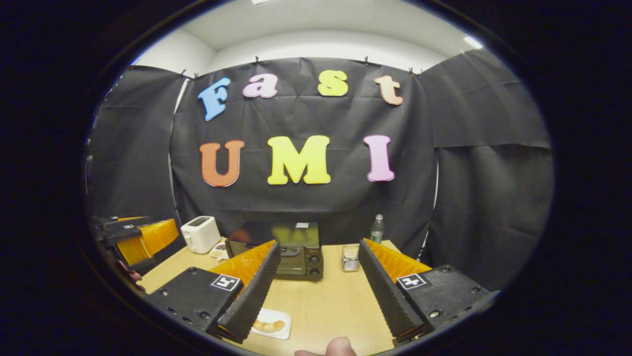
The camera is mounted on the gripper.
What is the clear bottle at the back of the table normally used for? Holding a drink
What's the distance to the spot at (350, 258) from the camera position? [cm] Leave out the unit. 54.9
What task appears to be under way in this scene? A gripper appears to be positioned to manipulate kitchen items on a table, although the exact task is unclear.
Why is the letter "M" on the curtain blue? It is not blue; it is yellow.
